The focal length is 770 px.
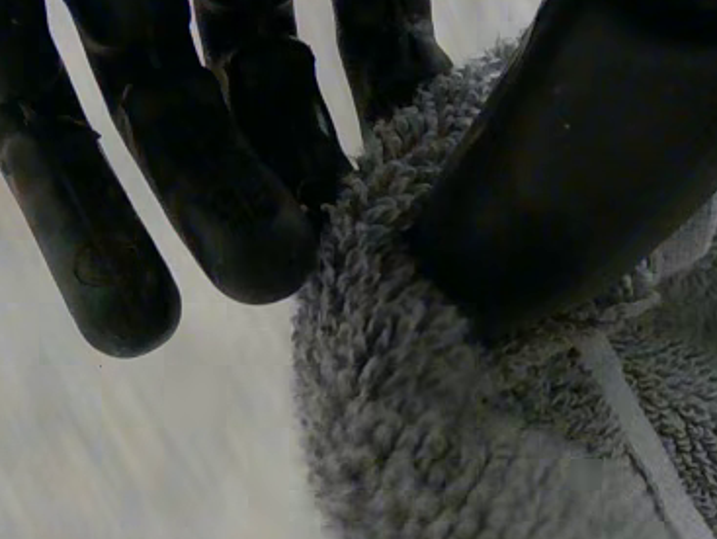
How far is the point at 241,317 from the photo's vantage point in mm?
560

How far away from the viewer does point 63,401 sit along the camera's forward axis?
51.1cm

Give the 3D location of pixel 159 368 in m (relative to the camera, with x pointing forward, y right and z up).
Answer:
(0.535, -0.140, -0.070)

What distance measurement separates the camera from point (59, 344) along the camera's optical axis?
51.4 cm

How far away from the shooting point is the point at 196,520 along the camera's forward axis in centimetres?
53.4

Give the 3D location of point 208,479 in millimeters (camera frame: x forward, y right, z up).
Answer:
(540, -108, -151)

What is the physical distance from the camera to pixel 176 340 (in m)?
0.541

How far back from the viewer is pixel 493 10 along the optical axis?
25.98 inches

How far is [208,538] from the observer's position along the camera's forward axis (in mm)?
536

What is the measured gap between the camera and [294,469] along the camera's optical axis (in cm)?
56.3

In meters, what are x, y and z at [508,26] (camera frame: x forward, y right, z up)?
(0.660, 0.125, 0.202)

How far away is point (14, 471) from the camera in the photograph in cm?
49.6
